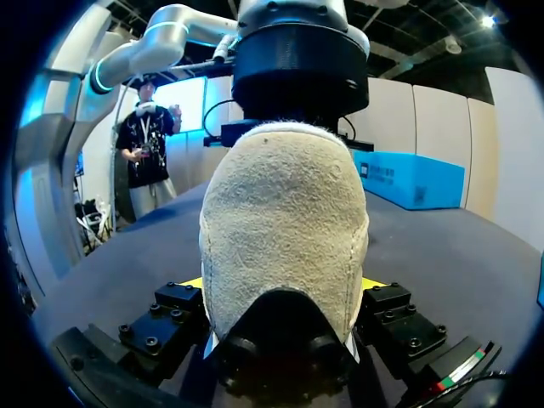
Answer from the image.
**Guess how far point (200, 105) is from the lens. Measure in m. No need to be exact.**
1.56

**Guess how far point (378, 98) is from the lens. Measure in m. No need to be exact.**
1.49

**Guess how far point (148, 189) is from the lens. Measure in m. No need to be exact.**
1.11

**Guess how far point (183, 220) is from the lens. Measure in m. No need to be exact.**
0.31

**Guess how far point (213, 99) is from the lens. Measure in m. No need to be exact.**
1.64

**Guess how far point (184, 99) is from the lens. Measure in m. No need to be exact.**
1.47

